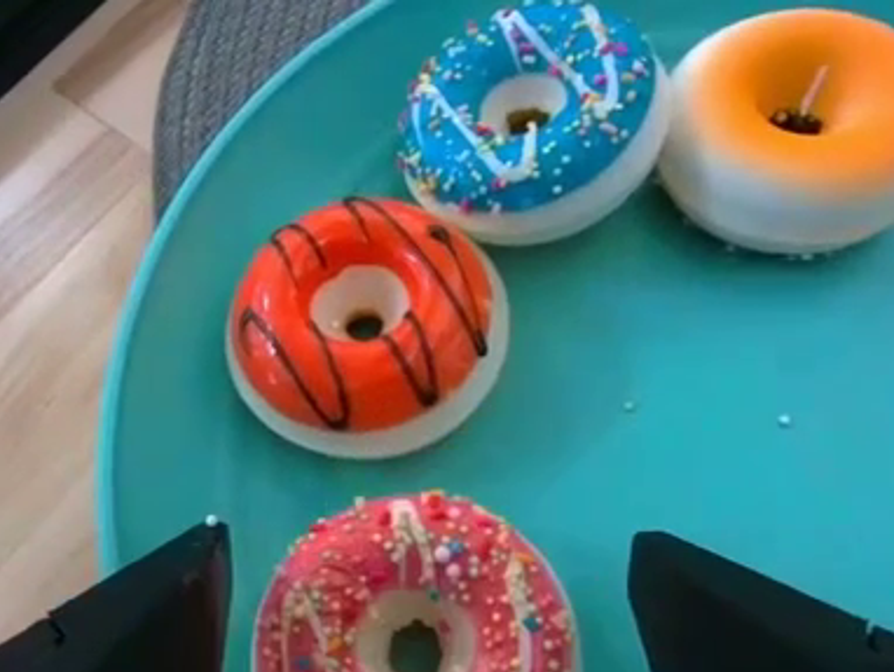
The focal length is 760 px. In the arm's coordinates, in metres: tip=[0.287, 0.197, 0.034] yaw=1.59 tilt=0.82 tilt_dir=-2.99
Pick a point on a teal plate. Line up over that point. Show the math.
Teal plate: at (834, 422)
Spot straight below the gripper: (443, 563)
Error right in the image ≈ 0.067 m
Error up in the image ≈ 0.027 m
Image right, in the arm's axes = (cos(yaw), sin(yaw)) = (cos(1.59), sin(1.59)) = (-0.019, 1.000)
Image up, in the arm's axes = (-sin(yaw), cos(yaw)) = (-1.000, -0.019)
Move = error right · image right + error up · image up = 0.067 · (-0.019, 1.000) + 0.027 · (-1.000, -0.019) = (-0.028, 0.066) m
Target = tip + move = (0.287, 0.197) + (-0.028, 0.066) = (0.259, 0.263) m
Distance to move = √((-0.028)² + 0.066²) = 0.072 m
Lined up already (within 0.02 m)? 0.072 ≥ 0.02, so no
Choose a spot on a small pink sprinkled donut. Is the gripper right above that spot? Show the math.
Small pink sprinkled donut: at (415, 661)
Spot straight below the gripper: (443, 563)
Error right in the image ≈ -0.005 m
Error up in the image ≈ -0.012 m
Image right, in the arm's axes = (cos(yaw), sin(yaw)) = (cos(1.59), sin(1.59)) = (-0.019, 1.000)
Image up, in the arm's axes = (-sin(yaw), cos(yaw)) = (-1.000, -0.019)
Move = error right · image right + error up · image up = -0.005 · (-0.019, 1.000) + (-0.012) · (-1.000, -0.019) = (0.012, -0.005) m
Target = tip + move = (0.287, 0.197) + (0.012, -0.005) = (0.299, 0.192) m
Distance to move = √(0.012² + (-0.005)²) = 0.013 m
Lined up (within 0.02 m)? 0.013 < 0.02, so yes
